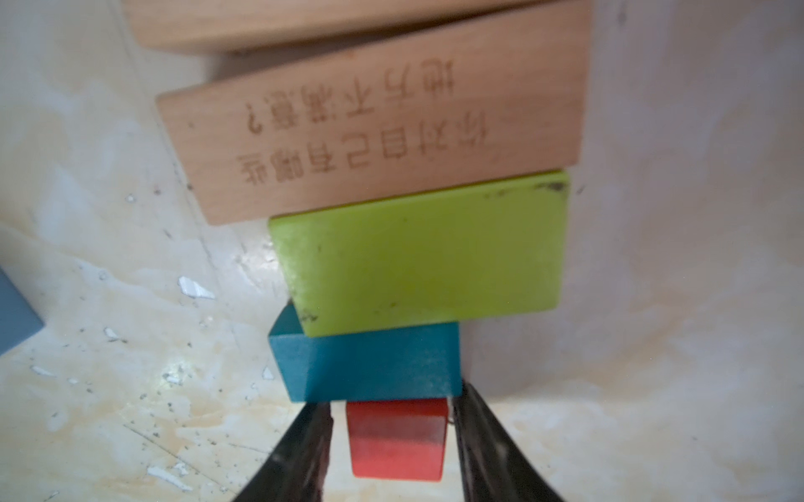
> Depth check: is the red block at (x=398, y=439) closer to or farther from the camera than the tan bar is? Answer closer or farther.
Farther
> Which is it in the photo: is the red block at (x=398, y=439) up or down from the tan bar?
Down
